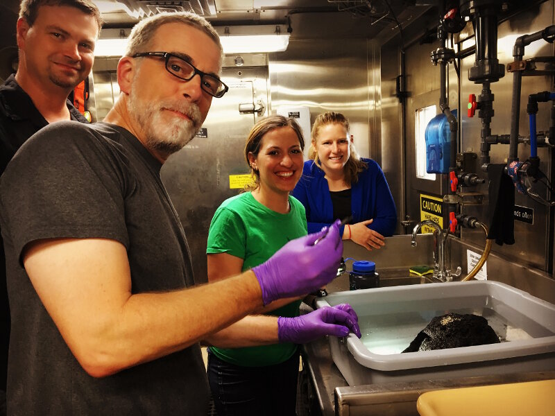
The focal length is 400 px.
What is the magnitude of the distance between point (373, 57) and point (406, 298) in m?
2.91

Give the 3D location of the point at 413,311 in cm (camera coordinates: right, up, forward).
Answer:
(51, -39, 149)

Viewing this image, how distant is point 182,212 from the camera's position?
12.9ft

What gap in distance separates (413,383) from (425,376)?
0.06 m

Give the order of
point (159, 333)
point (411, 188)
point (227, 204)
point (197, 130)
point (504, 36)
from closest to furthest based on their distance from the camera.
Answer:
1. point (159, 333)
2. point (197, 130)
3. point (227, 204)
4. point (504, 36)
5. point (411, 188)

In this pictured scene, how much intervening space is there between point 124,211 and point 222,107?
3217 millimetres

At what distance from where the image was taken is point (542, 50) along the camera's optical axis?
1657mm

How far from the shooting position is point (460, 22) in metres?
2.01

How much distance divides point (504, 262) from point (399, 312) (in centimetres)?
72

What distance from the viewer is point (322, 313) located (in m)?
1.34

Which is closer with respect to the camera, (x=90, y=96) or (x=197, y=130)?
(x=197, y=130)

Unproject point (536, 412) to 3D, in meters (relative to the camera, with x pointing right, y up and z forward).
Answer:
(0.50, -0.40, 0.76)

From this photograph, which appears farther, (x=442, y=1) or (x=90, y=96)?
(x=90, y=96)

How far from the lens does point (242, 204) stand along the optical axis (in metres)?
1.62

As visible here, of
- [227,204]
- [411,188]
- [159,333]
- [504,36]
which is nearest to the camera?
[159,333]

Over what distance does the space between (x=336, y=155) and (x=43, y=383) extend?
1.95 m

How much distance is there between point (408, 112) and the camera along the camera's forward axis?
3377 mm

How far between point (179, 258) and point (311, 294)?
2.79 ft

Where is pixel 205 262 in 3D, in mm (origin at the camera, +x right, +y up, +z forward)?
(-715, -543, 3951)

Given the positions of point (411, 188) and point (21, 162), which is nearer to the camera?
point (21, 162)

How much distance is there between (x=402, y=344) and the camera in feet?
4.50

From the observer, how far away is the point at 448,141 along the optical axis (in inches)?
85.9

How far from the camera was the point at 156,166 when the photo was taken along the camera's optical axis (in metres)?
1.07
